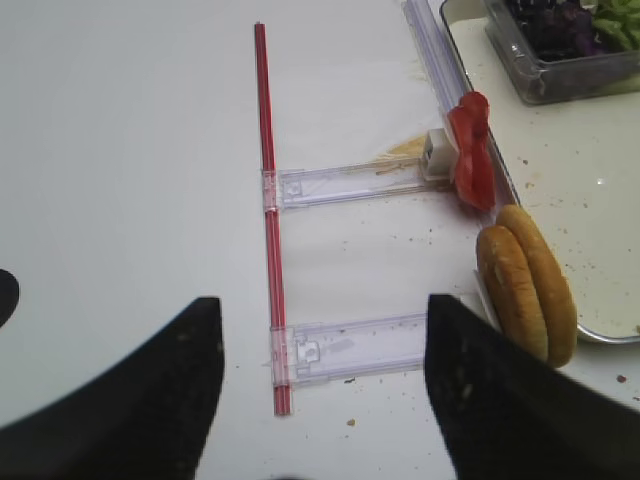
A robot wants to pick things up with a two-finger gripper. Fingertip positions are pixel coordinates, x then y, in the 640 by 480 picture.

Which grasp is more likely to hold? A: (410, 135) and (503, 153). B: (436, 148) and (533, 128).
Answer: A

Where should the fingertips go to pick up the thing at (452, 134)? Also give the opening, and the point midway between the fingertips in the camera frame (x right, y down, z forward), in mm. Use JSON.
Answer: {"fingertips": [[415, 158], [498, 151]], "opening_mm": 62, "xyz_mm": [103, -47, 373]}

